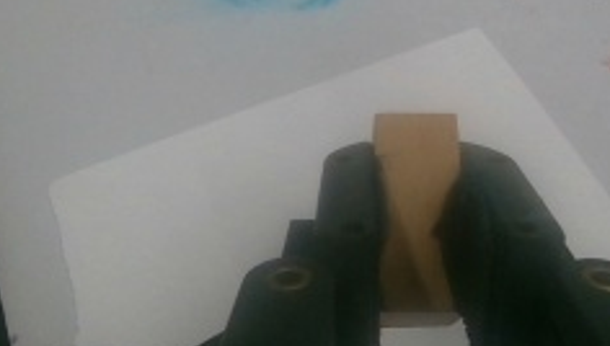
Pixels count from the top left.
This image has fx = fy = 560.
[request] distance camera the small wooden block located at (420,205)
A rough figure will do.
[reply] 10 cm
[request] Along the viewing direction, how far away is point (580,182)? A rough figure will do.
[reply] 16 cm
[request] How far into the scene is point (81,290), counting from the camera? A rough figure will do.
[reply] 15 cm
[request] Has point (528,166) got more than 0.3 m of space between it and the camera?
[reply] no
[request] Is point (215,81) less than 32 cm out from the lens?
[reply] yes
